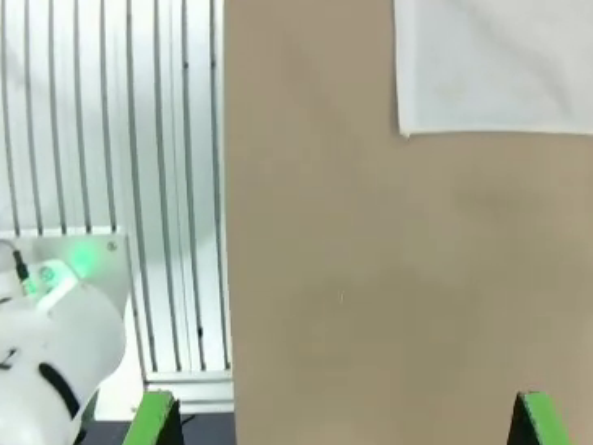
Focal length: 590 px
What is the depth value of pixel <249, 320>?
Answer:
About 53 cm.
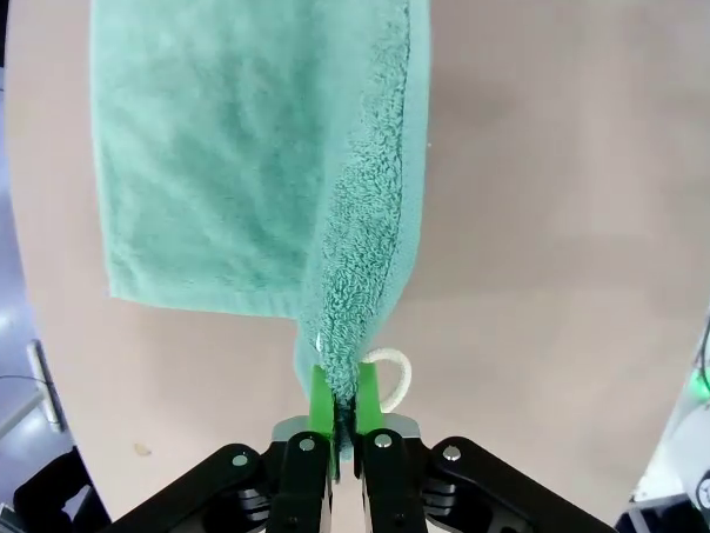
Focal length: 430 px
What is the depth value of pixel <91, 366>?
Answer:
About 34 cm.
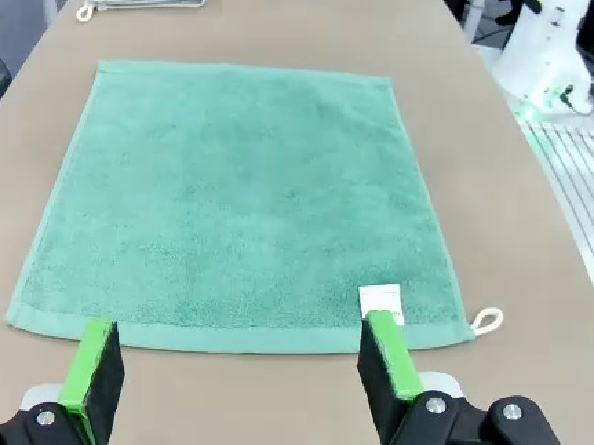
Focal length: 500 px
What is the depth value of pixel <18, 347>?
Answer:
About 30 cm.
